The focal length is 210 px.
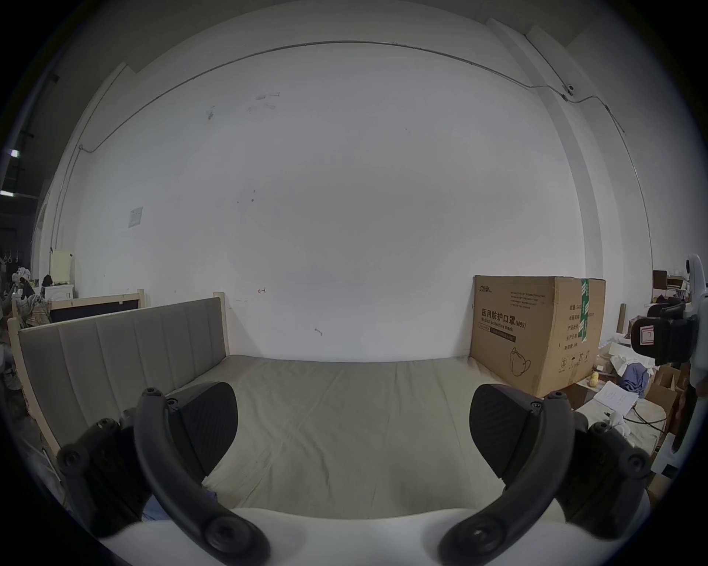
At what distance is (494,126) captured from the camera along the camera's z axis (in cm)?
108.0

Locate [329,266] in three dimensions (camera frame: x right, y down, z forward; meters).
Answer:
(-0.133, -0.097, 1.132)

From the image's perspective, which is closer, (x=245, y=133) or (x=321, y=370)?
(x=321, y=370)

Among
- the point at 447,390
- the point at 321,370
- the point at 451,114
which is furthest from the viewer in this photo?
the point at 451,114

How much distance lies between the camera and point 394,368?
3.378ft

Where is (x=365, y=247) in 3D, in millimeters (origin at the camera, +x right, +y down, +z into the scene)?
(60, -202, 1131)

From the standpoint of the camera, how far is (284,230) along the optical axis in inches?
44.19

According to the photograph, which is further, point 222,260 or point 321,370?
point 222,260

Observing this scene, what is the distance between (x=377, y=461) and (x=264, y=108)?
2006mm

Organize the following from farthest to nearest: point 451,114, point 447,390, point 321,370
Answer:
1. point 451,114
2. point 321,370
3. point 447,390

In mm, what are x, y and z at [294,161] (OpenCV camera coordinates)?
(-365, -747, 1107)

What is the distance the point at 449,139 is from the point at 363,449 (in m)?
1.683

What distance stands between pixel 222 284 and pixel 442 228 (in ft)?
4.461

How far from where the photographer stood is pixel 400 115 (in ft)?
3.589

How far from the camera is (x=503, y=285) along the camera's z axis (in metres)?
0.866

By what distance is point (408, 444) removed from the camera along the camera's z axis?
467 millimetres

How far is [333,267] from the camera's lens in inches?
44.61

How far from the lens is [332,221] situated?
1124 mm

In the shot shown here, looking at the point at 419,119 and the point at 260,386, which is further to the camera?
the point at 419,119

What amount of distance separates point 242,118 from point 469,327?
214.9 cm

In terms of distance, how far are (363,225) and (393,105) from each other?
37.22 inches

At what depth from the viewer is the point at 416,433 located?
1.693ft

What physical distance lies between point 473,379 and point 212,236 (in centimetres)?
166.2
